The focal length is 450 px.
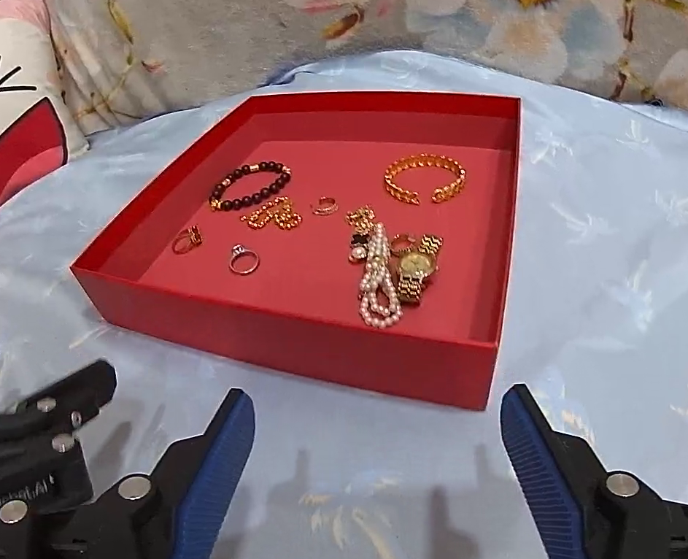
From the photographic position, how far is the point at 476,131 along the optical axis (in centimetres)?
34.1

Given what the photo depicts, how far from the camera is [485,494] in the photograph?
0.159 metres

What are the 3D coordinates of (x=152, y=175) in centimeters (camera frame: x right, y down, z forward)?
(-19.6, -10.5, 42.5)

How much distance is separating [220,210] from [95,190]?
19.2 centimetres

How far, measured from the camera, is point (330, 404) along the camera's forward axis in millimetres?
204

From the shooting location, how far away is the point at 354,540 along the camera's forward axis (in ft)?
0.496

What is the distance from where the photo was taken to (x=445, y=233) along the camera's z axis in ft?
0.922

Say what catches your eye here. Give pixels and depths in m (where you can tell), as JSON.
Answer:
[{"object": "gold watch", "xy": [418, 268], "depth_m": 0.243}, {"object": "dark bead bracelet", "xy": [250, 187]}, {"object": "pearl strand", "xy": [378, 282]}, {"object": "gold bangle", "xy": [424, 180]}, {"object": "red tray", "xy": [318, 348], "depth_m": 0.195}, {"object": "gold chain", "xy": [274, 217]}]

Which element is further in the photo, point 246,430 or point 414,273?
point 414,273

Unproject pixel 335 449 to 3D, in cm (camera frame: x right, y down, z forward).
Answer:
(-0.4, 7.3, 18.5)

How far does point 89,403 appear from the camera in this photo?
0.140 metres

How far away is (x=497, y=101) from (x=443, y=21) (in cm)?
14.5

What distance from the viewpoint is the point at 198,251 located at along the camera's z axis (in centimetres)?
30.8

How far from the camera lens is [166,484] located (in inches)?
3.00

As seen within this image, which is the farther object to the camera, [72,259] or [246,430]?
[72,259]

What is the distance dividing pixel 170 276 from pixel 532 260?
0.238 m

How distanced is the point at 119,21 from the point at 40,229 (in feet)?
0.933

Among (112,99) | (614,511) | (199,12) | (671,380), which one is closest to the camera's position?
(614,511)
